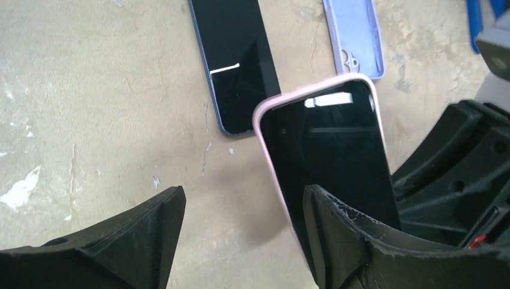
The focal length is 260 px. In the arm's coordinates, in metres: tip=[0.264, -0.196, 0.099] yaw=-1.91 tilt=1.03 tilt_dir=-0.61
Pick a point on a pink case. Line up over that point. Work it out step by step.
Pink case: at (275, 102)
Spot straight below the gripper: (207, 187)
Offset right in the picture ≈ 0.012 m
Offset up in the picture ≈ 0.050 m
Picture right, in the arm's axes = (cos(yaw), sin(yaw)) = (cos(-1.91), sin(-1.91)) = (-0.333, -0.943)
Picture up, in the arm's axes = (-sin(yaw), cos(yaw)) = (0.943, -0.333)
Move = offset right × picture right + offset up × picture up = 0.012 × (-0.333, -0.943) + 0.050 × (0.943, -0.333) = (0.043, -0.028) m
Target = tip + move = (0.264, -0.196) + (0.043, -0.028) = (0.307, -0.224) m
Length of the move = √(0.043² + (-0.028)²) = 0.051 m
Lined up before moving (within 0.02 m)? 0.051 ≥ 0.02, so no
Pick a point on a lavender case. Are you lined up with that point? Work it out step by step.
Lavender case: at (351, 16)
Spot straight below the gripper: (207, 187)
Offset right in the picture ≈ 0.171 m
Offset up in the picture ≈ 0.210 m
Picture right, in the arm's axes = (cos(yaw), sin(yaw)) = (cos(-1.91), sin(-1.91)) = (-0.333, -0.943)
Picture up, in the arm's axes = (-sin(yaw), cos(yaw)) = (0.943, -0.333)
Move = offset right × picture right + offset up × picture up = 0.171 × (-0.333, -0.943) + 0.210 × (0.943, -0.333) = (0.141, -0.231) m
Target = tip + move = (0.264, -0.196) + (0.141, -0.231) = (0.405, -0.427) m
Length of the move = √(0.141² + (-0.231)²) = 0.271 m
Lined up (within 0.02 m)? 0.271 ≥ 0.02, so no
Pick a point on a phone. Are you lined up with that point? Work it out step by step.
Phone: at (227, 19)
Spot straight below the gripper: (207, 187)
Offset right in the picture ≈ 0.010 m
Offset up in the picture ≈ 0.156 m
Picture right, in the arm's axes = (cos(yaw), sin(yaw)) = (cos(-1.91), sin(-1.91)) = (-0.333, -0.943)
Picture up, in the arm's axes = (-sin(yaw), cos(yaw)) = (0.943, -0.333)
Move = offset right × picture right + offset up × picture up = 0.010 × (-0.333, -0.943) + 0.156 × (0.943, -0.333) = (0.144, -0.061) m
Target = tip + move = (0.264, -0.196) + (0.144, -0.061) = (0.408, -0.257) m
Length of the move = √(0.144² + (-0.061)²) = 0.156 m
Lined up (within 0.02 m)? 0.156 ≥ 0.02, so no
